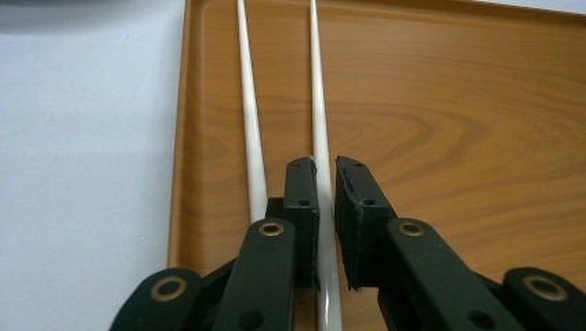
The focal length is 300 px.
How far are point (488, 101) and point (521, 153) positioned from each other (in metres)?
0.04

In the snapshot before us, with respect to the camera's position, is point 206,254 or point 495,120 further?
point 495,120

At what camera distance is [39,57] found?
139 millimetres

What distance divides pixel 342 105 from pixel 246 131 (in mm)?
53

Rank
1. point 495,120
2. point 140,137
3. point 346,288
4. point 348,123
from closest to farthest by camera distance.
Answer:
point 346,288, point 140,137, point 348,123, point 495,120

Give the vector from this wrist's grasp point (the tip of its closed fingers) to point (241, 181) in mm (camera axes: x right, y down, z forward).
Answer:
(-30, -1, 4)

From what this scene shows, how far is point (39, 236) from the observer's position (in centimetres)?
9.5

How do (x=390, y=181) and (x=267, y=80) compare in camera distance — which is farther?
(x=267, y=80)

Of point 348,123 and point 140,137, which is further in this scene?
point 348,123

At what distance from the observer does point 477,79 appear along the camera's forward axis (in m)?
0.19

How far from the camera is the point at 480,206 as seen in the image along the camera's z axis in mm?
132

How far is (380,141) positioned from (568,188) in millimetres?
99

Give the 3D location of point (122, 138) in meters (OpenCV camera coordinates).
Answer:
(-0.070, -0.011, 0.122)

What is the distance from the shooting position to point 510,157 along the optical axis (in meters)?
0.15

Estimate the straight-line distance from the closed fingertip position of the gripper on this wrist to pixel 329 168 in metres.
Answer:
0.008

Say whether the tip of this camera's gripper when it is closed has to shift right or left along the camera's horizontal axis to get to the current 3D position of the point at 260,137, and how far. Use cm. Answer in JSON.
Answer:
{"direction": "left", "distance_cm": 2.4}

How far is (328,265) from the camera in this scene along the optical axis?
8.6 cm

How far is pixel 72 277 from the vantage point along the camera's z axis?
0.09 m

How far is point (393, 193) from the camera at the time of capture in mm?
127

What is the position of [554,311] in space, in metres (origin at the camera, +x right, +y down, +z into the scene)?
(0.042, 0.023, 0.048)

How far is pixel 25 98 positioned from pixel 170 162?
68mm

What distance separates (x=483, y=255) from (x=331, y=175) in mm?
69

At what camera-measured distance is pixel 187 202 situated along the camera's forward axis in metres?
0.10

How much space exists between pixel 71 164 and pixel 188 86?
0.06 metres

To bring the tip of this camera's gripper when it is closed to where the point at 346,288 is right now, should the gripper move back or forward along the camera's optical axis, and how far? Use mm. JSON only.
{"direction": "back", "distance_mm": 25}

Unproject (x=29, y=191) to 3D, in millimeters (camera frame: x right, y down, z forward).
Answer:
(-91, 9, 103)

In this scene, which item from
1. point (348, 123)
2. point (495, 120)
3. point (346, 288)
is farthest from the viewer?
point (495, 120)
